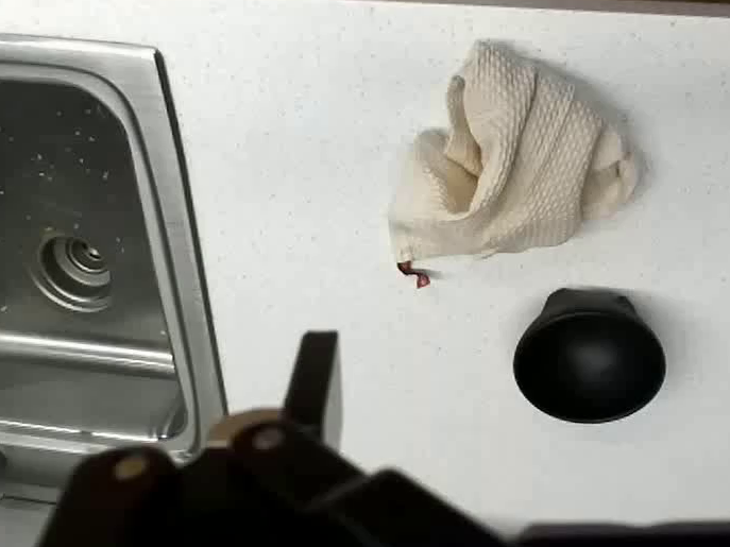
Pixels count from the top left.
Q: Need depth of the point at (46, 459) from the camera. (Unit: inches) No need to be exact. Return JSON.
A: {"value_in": 36}
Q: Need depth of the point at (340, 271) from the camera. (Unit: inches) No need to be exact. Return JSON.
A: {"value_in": 27}
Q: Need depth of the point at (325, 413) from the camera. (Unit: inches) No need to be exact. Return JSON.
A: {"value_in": 5}
